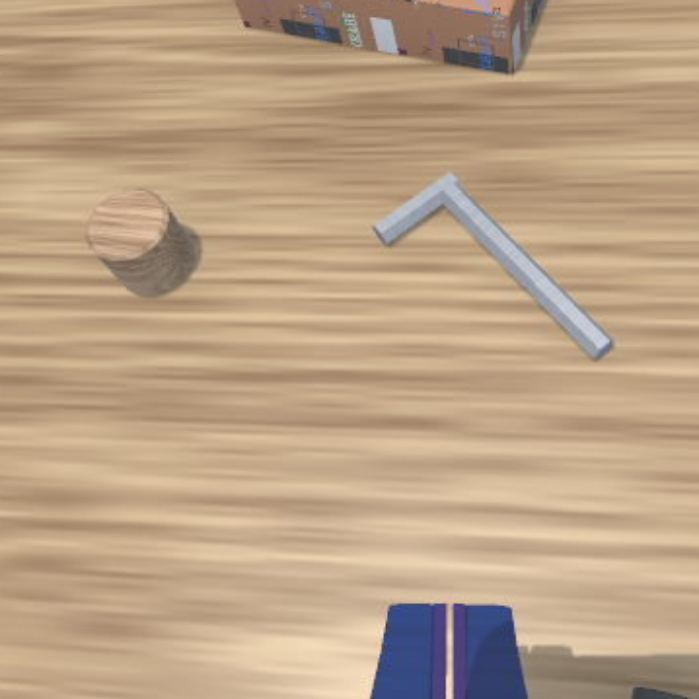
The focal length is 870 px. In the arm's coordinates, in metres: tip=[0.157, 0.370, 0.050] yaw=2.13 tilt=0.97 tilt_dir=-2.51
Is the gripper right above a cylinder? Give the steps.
Cylinder: at (141, 242)
Going straight down, the gripper lands at: (486, 664)
Offset right in the image ≈ -0.085 m
Offset up in the image ≈ 0.097 m
Image right, in the arm's axes = (cos(yaw), sin(yaw)) = (cos(2.13), sin(2.13)) = (-0.531, 0.848)
Image up, in the arm's axes = (-sin(yaw), cos(yaw)) = (-0.848, -0.531)
Move = offset right × image right + offset up × image up = -0.085 × (-0.531, 0.848) + 0.097 × (-0.848, -0.531) = (-0.037, -0.124) m
New position = tip + move = (0.157, 0.370) + (-0.037, -0.124) = (0.120, 0.246) m
Distance to move = √((-0.037)² + (-0.124)²) = 0.129 m
Lined up (within 0.02 m)? 0.129 ≥ 0.02, so no
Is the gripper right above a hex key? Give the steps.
Hex key: at (503, 254)
Going straight down, the gripper lands at: (486, 664)
Offset right in the image ≈ 0.005 m
Offset up in the image ≈ 0.097 m
Image right, in the arm's axes = (cos(yaw), sin(yaw)) = (cos(2.13), sin(2.13)) = (-0.531, 0.848)
Image up, in the arm's axes = (-sin(yaw), cos(yaw)) = (-0.848, -0.531)
Move = offset right × image right + offset up × image up = 0.005 × (-0.531, 0.848) + 0.097 × (-0.848, -0.531) = (-0.085, -0.047) m
New position = tip + move = (0.157, 0.370) + (-0.085, -0.047) = (0.072, 0.323) m
Distance to move = √((-0.085)² + (-0.047)²) = 0.097 m
Lined up (within 0.02 m)? 0.097 ≥ 0.02, so no
